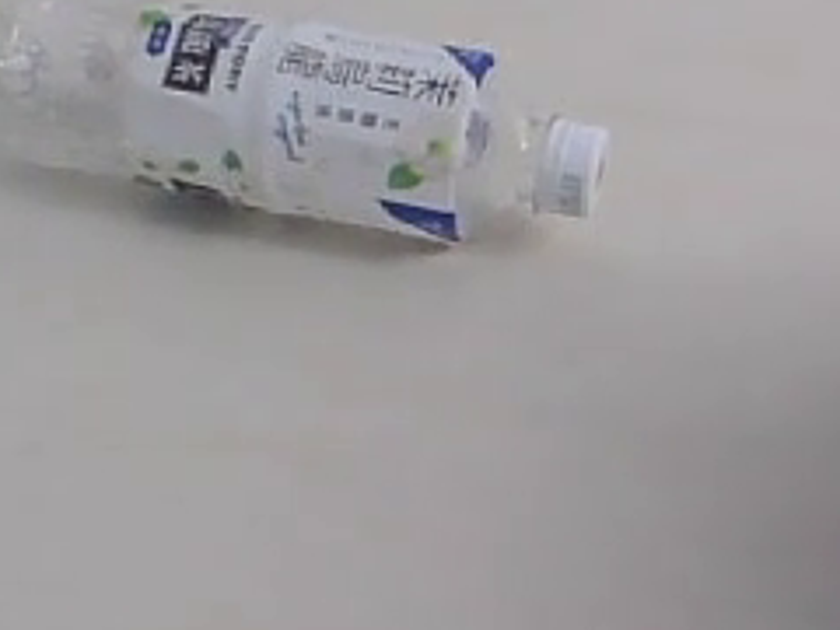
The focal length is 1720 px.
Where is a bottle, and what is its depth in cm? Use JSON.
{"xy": [295, 120], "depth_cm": 55.8}
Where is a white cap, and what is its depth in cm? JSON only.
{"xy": [575, 148], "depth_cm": 55.4}
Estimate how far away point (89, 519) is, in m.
0.505
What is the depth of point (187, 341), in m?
0.559
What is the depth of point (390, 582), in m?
0.483
